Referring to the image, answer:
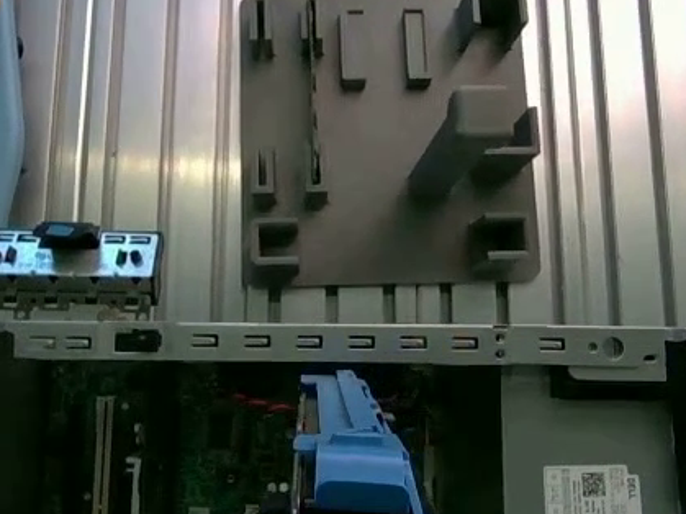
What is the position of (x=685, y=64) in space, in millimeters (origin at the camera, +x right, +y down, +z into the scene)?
(258, -145, 499)

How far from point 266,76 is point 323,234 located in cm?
12.3

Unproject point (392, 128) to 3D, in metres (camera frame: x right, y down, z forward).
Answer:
(0.034, -0.091, 0.463)

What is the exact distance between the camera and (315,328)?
0.898ft

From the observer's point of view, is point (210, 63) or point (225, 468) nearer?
point (225, 468)

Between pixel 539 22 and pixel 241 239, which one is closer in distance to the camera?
pixel 241 239

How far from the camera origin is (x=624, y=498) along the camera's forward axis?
0.287 meters

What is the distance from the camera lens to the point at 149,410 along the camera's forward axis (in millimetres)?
357

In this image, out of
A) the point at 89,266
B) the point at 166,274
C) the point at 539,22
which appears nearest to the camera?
the point at 89,266

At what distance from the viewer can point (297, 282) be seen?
0.444m

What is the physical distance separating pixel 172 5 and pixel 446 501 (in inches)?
15.70

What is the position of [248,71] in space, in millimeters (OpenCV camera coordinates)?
(-69, -134, 465)

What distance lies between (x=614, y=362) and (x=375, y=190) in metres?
0.218

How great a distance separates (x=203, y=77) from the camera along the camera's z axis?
0.469 m

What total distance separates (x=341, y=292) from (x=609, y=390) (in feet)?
0.666

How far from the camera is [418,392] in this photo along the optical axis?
1.392ft

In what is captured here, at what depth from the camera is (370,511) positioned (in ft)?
0.383

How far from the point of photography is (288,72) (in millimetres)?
465

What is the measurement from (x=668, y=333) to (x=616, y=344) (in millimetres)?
22

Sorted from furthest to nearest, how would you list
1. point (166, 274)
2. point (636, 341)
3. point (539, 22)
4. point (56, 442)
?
point (539, 22), point (166, 274), point (56, 442), point (636, 341)

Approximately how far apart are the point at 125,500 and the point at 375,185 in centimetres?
25.6

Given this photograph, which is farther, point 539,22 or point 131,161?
point 539,22

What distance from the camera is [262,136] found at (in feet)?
1.500
